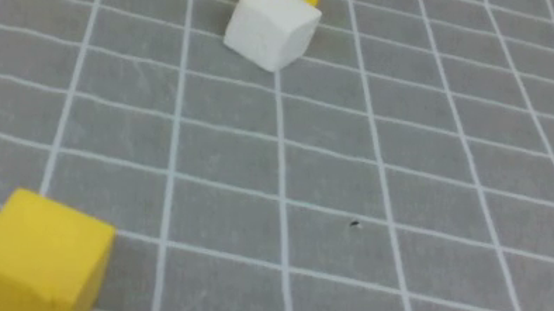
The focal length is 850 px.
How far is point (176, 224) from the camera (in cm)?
33.6
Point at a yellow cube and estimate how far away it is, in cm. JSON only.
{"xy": [33, 272], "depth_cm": 25.4}
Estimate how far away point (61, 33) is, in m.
0.416
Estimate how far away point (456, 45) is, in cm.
51.1
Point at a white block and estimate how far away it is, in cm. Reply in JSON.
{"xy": [273, 26], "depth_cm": 42.3}
